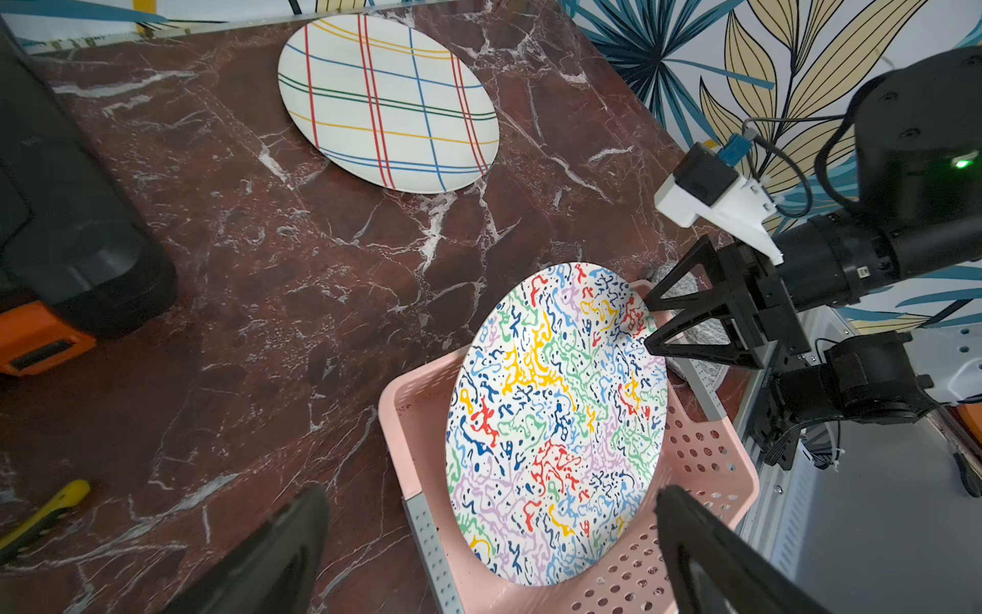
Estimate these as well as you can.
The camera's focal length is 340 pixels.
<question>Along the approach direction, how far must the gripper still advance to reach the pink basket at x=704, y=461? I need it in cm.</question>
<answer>18.2 centimeters</answer>
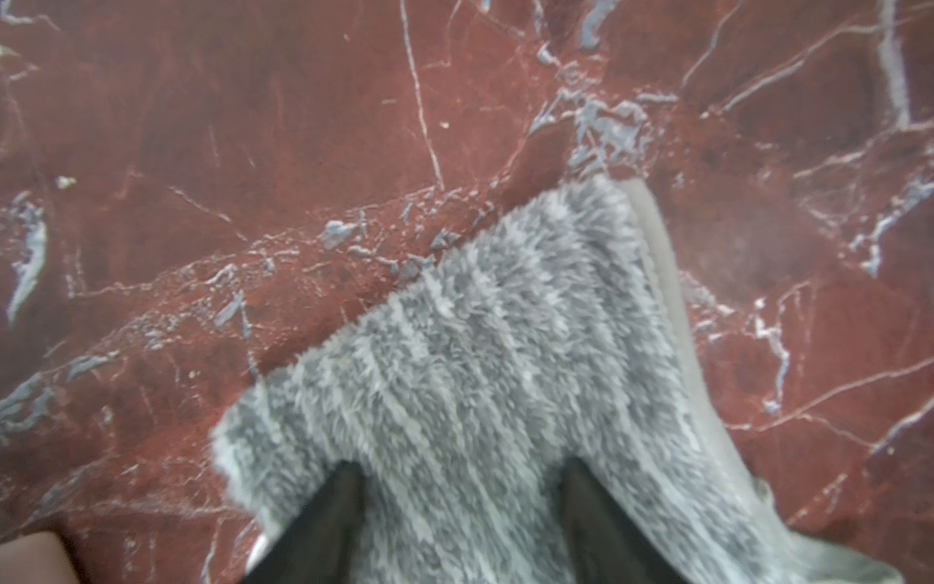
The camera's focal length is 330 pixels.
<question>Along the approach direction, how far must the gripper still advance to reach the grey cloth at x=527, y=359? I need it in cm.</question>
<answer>1.3 centimeters</answer>
